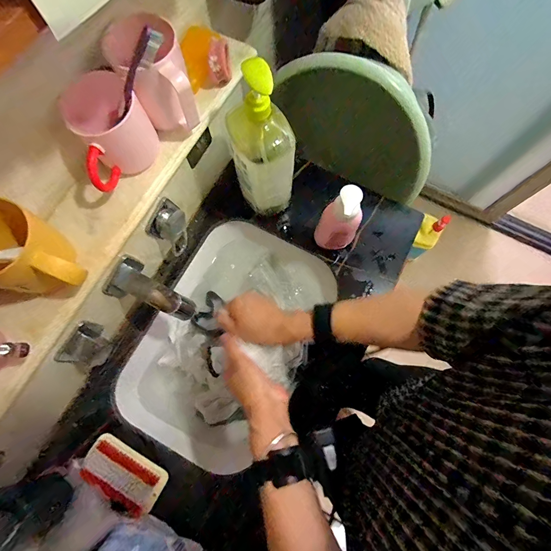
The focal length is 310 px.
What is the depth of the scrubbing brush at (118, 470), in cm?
49.0
